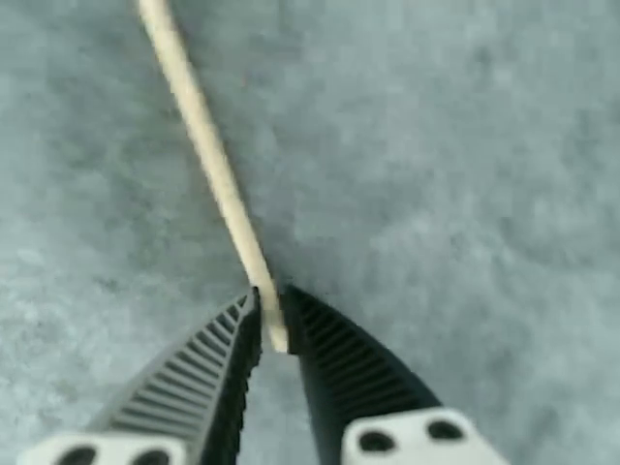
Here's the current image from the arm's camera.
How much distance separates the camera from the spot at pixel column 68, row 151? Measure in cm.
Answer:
11.4 centimeters.
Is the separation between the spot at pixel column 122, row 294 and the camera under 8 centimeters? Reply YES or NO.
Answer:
NO.
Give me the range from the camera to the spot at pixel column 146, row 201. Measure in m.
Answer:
0.120 meters.
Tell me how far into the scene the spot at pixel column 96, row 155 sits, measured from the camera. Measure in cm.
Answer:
11.5 centimeters.
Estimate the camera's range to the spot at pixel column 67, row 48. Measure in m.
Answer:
0.106 meters.
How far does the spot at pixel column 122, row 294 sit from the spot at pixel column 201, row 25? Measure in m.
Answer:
0.078 meters.
